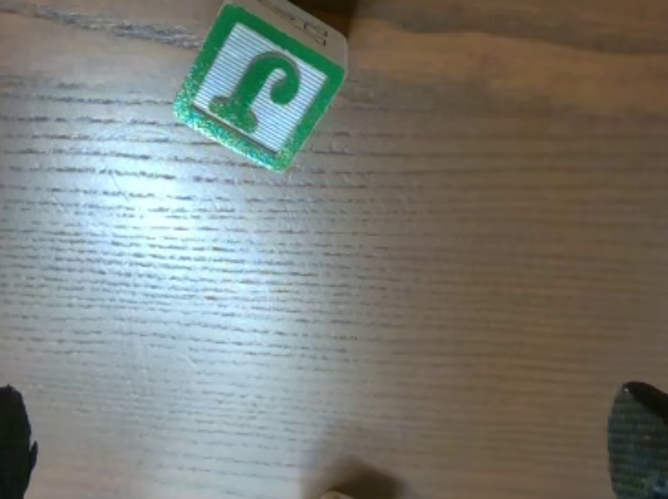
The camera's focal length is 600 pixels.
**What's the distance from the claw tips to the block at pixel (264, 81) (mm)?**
72

